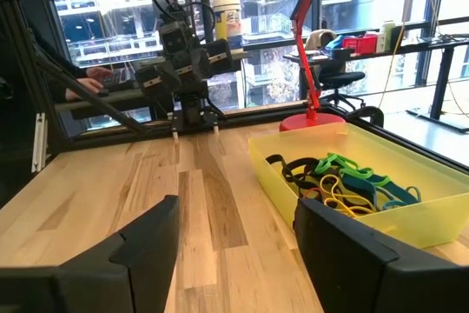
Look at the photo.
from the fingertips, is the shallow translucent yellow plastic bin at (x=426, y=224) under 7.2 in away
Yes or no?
no
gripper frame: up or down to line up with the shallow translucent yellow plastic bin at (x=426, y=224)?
down
